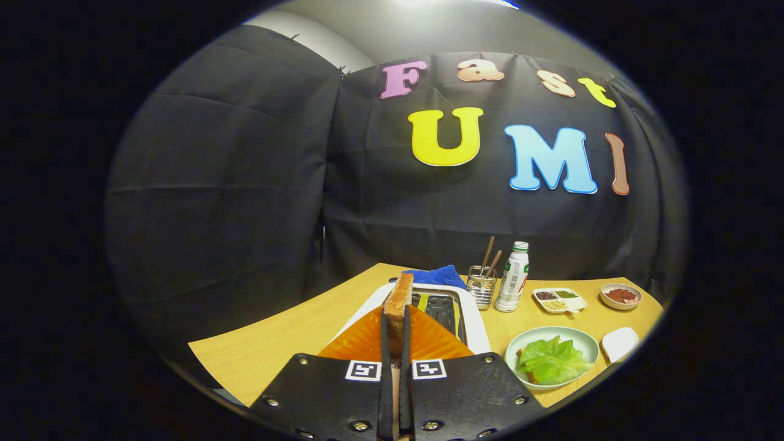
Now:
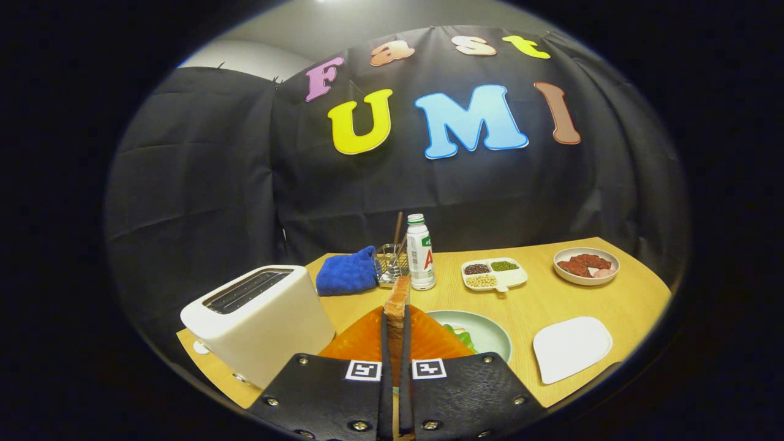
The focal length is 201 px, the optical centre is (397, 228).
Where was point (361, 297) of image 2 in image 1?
hidden
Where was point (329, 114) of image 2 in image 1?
[410, 118]
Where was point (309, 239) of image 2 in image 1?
[357, 244]
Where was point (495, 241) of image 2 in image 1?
[551, 273]
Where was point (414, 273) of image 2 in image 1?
[507, 296]
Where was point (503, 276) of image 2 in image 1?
[569, 302]
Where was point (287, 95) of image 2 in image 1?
[357, 87]
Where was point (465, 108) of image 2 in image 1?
[551, 146]
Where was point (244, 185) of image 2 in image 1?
[294, 171]
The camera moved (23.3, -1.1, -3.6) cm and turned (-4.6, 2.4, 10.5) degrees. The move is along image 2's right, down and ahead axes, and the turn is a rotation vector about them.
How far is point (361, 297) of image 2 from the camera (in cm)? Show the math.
Match in image 1: hidden, so can't triangulate
Depth: about 45.1 cm
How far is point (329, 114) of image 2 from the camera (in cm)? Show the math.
Match in image 1: (410, 118)
Lens distortion: too large to triangulate
Depth: about 74.4 cm
